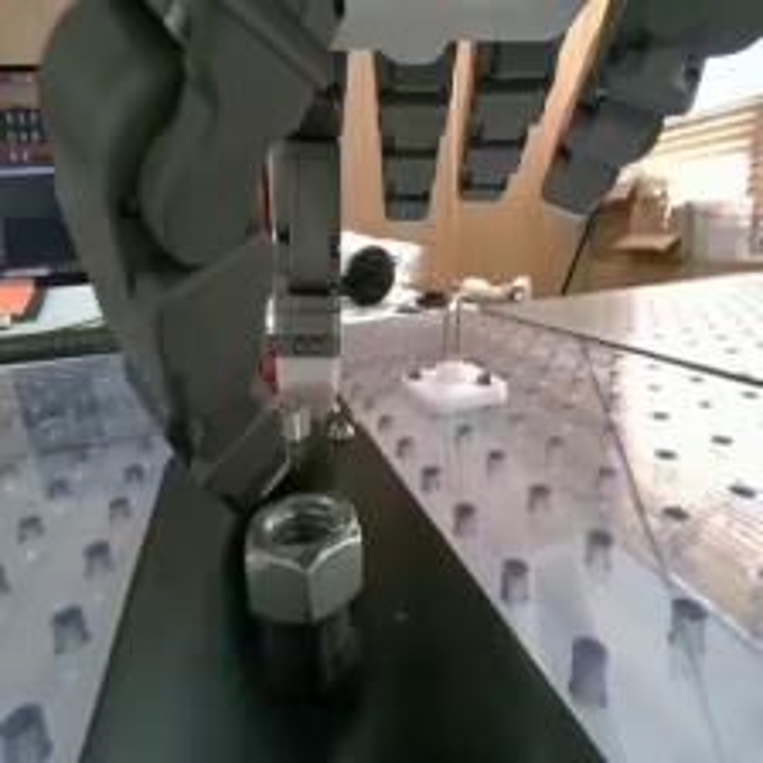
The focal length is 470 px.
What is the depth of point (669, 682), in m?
0.080
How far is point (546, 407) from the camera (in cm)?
20.2
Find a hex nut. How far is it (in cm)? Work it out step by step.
Pixel: (304, 553)
Opposite edges: (246, 558), (362, 558)
Span in pixels = 362 − 246 = 116 px
Real span ≈ 1.8 cm
Depth = focal length × real span / span in pixels = 470 × 1.8 / 116 = 7.3 cm
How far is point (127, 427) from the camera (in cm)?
21.8
